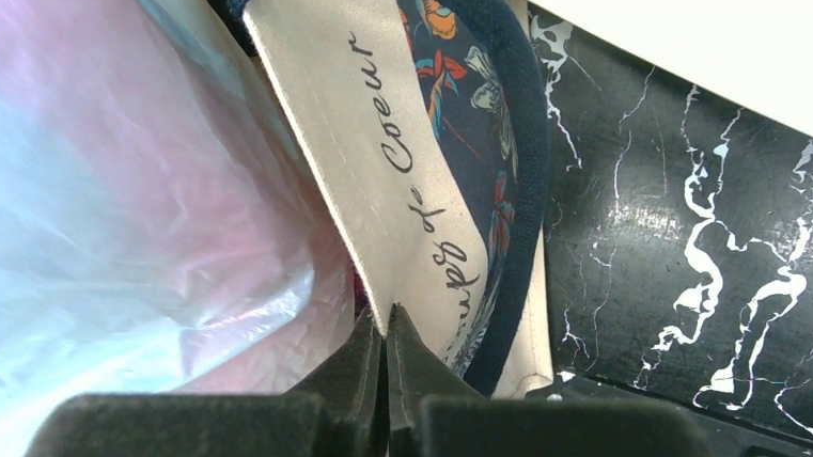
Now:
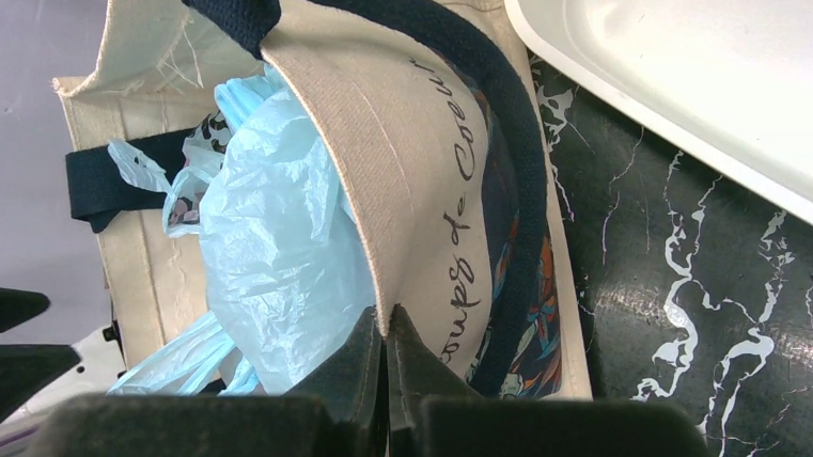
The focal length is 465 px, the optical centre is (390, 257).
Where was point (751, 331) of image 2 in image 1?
[781, 270]
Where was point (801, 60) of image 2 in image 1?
out of view
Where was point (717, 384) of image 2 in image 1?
[744, 327]
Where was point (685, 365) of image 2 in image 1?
[709, 310]
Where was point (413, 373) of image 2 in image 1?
on the gripper
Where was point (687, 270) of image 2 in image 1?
[710, 211]
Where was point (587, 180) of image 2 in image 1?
[593, 121]
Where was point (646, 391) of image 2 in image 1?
[668, 339]
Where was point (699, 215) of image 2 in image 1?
[722, 149]
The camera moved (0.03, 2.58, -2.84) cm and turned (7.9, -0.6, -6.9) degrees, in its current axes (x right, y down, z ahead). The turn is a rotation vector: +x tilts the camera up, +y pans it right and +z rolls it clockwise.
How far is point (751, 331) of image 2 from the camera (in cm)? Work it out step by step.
Same point in image 1: (781, 270)
Lens distortion: small
With the camera's turn undone = (781, 270) rotated by (-7.9, 0.6, 6.9) degrees = (789, 384)
Parallax in y = 384 - 331 = 53 px
Pixels from centre = 384 - 257 = 127 px
Depth = (focal length · move down - pixels from centre · move ahead) / parallax = (465 · 2.58 - 127 · (-2.84)) / 53 = (1199.7 - (-360.68)) / 53 = 1560.38 / 53 = 29.4 cm
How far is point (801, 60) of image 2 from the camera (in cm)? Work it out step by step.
Same point in image 1: out of view, so can't triangulate
Depth ≈ 26.5 cm
